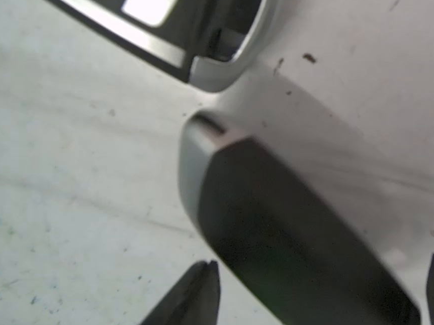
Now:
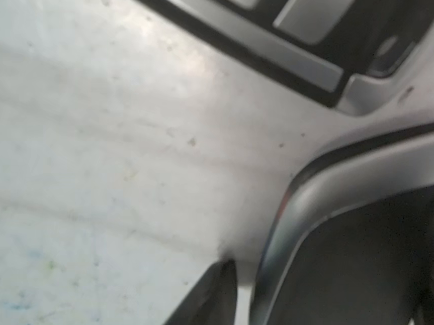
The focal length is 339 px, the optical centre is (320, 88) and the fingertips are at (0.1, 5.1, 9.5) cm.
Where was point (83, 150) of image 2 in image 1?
[26, 122]
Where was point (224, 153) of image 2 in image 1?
[138, 123]
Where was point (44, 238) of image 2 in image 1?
[3, 205]
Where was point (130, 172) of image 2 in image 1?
[65, 141]
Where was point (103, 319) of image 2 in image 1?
[59, 286]
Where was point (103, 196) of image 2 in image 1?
[46, 164]
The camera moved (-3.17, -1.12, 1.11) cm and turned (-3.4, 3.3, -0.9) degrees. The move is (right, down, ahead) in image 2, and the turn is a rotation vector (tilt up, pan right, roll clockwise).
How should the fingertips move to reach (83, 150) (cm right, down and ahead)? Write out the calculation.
Same point in image 1: (26, 122)
Lens distortion: small
Corrected for the turn = (26, 122) rotated by (3.4, -3.3, 0.9) degrees = (-9, 98)
Parallax in x = -9 − 83 = -92 px
Pixels from centre = -9 − 320 = -329 px
Depth = (focal length × move right − pixels from centre × move ahead) ÷ parallax = (339 × (-3.17) − (-329) × 1.11) ÷ (-92) = (-1074.63 − (-365.19)) ÷ (-92) = -709.44 ÷ (-92) = 7.7 cm
Right of the camera = (x − centre x) × depth ÷ focal length = (83 − 320) × 7.7 ÷ 339 = -5.4 cm
Down from the camera = (y − centre y) × depth ÷ focal length = (150 − 88) × 7.7 ÷ 339 = 1.4 cm
Offset = (right, down, depth) − fingertips = (-5.4, 1.4, 7.7) − (0.1, 5.1, 9.5) = (-5.5, -3.7, -1.8) cm
Between the fingers? no
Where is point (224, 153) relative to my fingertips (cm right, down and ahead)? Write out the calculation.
Same point in image 1: (138, 123)
Lens distortion: small
Corrected for the turn = (138, 123) rotated by (3.4, -3.3, 0.9) degrees = (112, 100)
Parallax in x = 112 − 224 = -112 px
Pixels from centre = 112 − 320 = -208 px
Depth = (focal length × move right − pixels from centre × move ahead) ÷ parallax = (339 × (-3.17) − (-208) × 1.11) ÷ (-112) = (-1074.63 − (-230.88)) ÷ (-112) = -843.75 ÷ (-112) = 7.5 cm
Right of the camera = (x − centre x) × depth ÷ focal length = (224 − 320) × 7.5 ÷ 339 = -2.1 cm
Down from the camera = (y − centre y) × depth ÷ focal length = (153 − 88) × 7.5 ÷ 339 = 1.4 cm
Offset = (right, down, depth) − fingertips = (-2.1, 1.4, 7.5) − (0.1, 5.1, 9.5) = (-2.2, -3.7, -2.0) cm
Between the fingers? no
